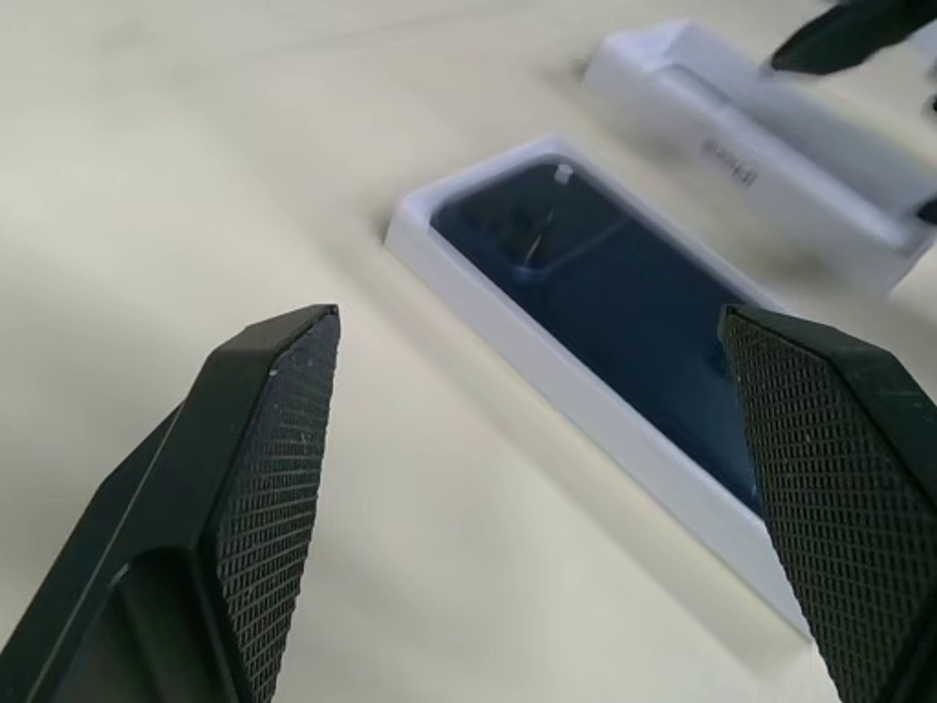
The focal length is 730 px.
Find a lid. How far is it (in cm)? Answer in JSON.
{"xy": [756, 162], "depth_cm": 32.1}
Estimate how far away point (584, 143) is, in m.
0.32
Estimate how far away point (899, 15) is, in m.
0.28
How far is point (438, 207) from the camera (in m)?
0.23
